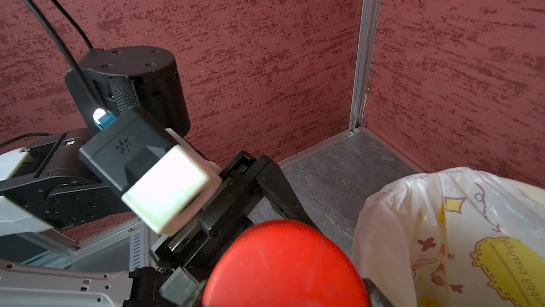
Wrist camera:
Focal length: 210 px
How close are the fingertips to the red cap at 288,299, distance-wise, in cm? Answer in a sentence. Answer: The gap from the gripper tips to the red cap at 288,299 is around 2 centimetres.
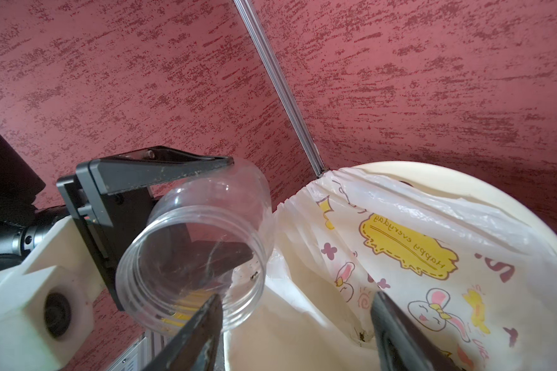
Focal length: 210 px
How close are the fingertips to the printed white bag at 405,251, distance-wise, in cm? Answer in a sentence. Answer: The gap from the gripper tips to the printed white bag at 405,251 is around 21 centimetres.
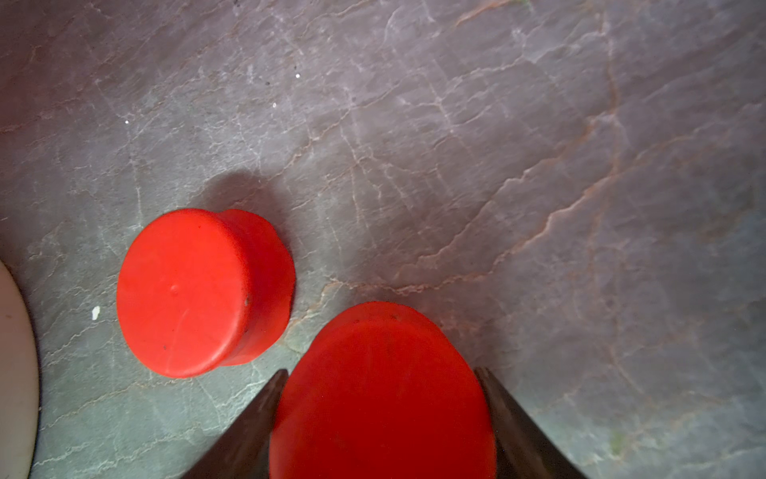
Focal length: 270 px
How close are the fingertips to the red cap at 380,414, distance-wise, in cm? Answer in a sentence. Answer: The gap from the gripper tips to the red cap at 380,414 is around 3 centimetres.
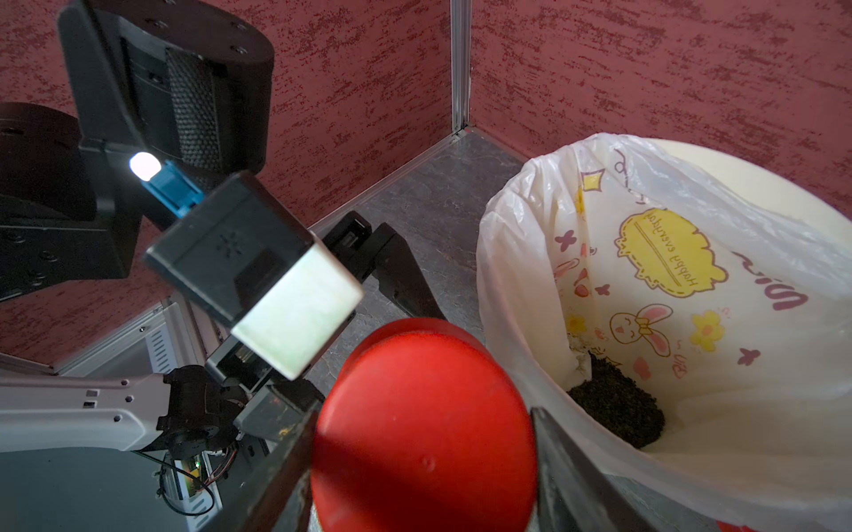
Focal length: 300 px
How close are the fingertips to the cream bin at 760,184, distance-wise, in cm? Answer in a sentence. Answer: The gap from the gripper tips to the cream bin at 760,184 is around 33 centimetres.
